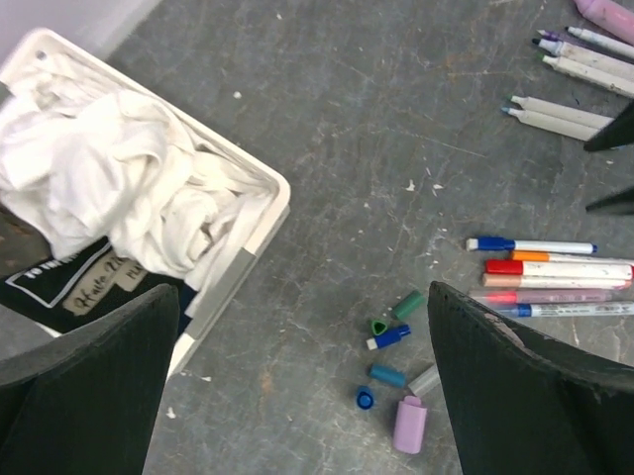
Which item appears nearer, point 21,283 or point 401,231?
point 21,283

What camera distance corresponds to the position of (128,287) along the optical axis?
0.346 metres

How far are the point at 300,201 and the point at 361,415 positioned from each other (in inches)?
8.14

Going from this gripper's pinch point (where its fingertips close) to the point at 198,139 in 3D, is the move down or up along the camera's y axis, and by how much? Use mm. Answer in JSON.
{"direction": "up", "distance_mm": 101}

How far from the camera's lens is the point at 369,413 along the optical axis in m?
0.385

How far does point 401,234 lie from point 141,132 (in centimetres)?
24.2

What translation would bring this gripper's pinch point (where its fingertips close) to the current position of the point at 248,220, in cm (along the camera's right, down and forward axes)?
(-4.8, -3.2, 18.2)

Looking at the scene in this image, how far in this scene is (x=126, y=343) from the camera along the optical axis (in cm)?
10.3

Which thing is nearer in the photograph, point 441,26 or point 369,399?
point 369,399

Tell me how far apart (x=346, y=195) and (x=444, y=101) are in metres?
0.135

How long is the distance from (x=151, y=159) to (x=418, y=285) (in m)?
0.255

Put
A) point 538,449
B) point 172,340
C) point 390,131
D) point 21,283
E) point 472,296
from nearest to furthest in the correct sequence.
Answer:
point 538,449
point 172,340
point 21,283
point 472,296
point 390,131

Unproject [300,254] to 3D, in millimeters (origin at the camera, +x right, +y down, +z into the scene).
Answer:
(-16, 17, 413)

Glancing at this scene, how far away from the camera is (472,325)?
4.29 inches

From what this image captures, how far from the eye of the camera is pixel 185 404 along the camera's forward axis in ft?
1.314

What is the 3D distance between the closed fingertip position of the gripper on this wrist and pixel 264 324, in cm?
26.8

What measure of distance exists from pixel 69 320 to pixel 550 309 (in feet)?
1.332

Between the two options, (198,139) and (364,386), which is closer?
(198,139)

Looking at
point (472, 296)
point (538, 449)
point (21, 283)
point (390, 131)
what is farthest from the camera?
point (390, 131)

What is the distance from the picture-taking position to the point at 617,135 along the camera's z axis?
29.8 cm

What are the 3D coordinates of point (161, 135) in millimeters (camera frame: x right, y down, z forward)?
(-118, -78, 322)

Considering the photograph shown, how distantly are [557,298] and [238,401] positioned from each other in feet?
0.987

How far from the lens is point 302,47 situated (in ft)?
1.469

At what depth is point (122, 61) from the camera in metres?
0.465

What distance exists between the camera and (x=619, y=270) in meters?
0.368

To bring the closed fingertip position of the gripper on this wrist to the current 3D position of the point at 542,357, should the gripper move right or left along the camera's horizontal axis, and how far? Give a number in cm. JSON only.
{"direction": "right", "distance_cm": 4.9}

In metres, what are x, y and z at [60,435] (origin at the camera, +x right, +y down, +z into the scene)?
(-0.047, 0.036, 0.076)
